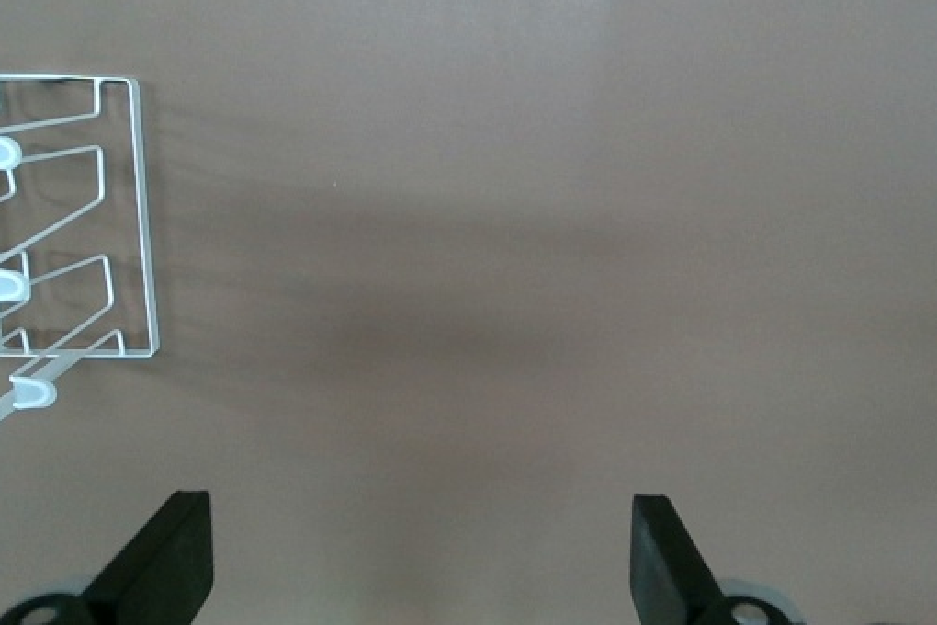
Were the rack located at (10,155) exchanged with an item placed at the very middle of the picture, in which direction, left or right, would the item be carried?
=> left
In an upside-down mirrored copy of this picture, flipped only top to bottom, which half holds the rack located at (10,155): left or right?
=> left
